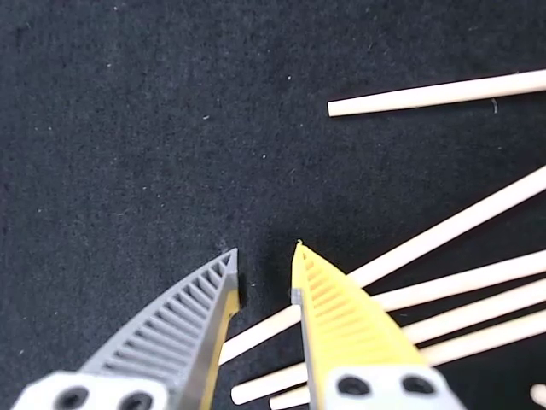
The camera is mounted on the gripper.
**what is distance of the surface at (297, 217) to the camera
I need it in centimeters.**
13.3cm

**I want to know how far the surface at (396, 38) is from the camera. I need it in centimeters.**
12.7cm

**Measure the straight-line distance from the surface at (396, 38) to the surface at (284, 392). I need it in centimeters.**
12.5cm

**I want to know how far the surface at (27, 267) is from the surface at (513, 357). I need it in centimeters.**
17.4cm

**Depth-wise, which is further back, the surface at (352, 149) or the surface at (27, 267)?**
the surface at (27, 267)

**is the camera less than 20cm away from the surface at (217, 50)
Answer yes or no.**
yes

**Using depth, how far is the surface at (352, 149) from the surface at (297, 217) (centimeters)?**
2.9cm

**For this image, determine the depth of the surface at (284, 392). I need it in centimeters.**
13.6cm

